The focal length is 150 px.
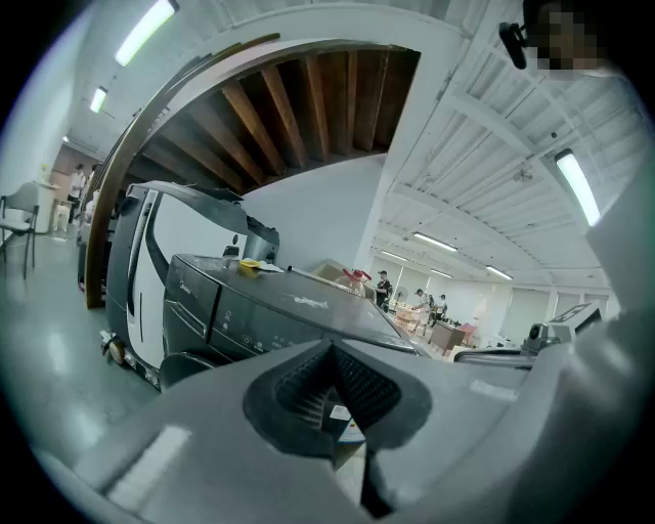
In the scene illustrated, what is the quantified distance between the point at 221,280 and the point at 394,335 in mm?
355

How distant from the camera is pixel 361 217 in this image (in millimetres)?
1539

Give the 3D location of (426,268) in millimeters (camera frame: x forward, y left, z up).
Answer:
(3610, -2505, -125)

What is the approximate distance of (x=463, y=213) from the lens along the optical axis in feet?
6.954

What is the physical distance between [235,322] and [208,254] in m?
0.468

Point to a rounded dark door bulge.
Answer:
(190,366)

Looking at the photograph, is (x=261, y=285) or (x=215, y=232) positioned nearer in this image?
(x=261, y=285)

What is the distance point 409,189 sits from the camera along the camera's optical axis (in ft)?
7.168

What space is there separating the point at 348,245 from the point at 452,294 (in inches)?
161.01

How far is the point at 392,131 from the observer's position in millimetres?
1177

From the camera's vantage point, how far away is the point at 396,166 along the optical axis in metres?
1.537

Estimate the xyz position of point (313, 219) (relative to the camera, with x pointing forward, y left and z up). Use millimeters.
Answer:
(1540, 158, 454)

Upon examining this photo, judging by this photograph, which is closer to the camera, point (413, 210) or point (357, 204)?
point (357, 204)

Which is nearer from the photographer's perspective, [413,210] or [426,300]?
[413,210]

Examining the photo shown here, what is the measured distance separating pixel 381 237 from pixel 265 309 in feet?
12.205

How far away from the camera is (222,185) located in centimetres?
143.6

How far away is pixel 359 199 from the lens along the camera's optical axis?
1.538 m

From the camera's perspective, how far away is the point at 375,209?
1.723 metres
